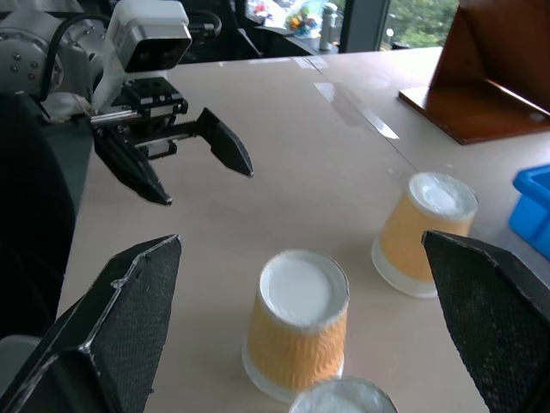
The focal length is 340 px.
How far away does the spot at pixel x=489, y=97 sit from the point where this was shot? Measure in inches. 22.3 inches.
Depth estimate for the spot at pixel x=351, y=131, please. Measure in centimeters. 49.4 centimeters.
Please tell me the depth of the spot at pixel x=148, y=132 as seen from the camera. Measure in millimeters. 274 millimeters.
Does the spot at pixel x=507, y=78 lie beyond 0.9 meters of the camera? No.
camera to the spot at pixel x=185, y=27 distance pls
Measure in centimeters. 23.2 centimeters.
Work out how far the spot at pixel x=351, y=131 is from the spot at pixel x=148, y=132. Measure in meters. 0.315 meters.
